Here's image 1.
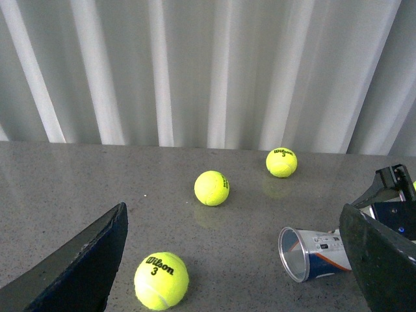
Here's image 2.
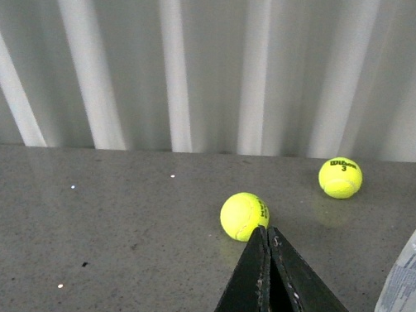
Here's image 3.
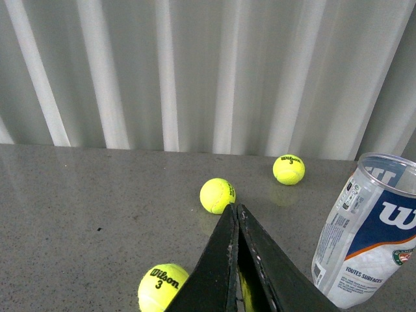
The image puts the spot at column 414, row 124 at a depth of 25.4 in.
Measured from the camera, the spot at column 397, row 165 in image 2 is 25.2 in away.
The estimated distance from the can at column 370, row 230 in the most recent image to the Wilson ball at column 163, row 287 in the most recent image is 9.3 in.
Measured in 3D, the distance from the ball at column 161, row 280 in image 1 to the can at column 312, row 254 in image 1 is 7.4 in.
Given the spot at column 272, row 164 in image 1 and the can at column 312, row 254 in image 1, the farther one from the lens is the spot at column 272, row 164 in image 1.
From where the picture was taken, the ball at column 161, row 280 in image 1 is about 12.0 in away.
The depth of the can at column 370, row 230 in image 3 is 10.8 in.
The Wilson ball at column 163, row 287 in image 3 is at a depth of 11.7 in.
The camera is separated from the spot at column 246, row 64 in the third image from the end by 23.4 in.
